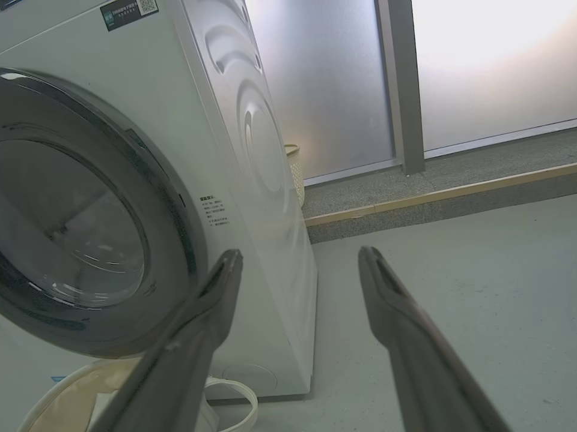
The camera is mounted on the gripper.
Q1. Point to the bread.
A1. I can't tell, because I don't see any bread.

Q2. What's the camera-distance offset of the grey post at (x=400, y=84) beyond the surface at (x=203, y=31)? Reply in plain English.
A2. The camera's distance to the grey post at (x=400, y=84) is greater than its distance to the surface at (x=203, y=31) by 70.0 centimetres.

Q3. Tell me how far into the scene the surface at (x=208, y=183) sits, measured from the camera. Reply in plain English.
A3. The z-distance from the camera to the surface at (x=208, y=183) is 41.9 centimetres.

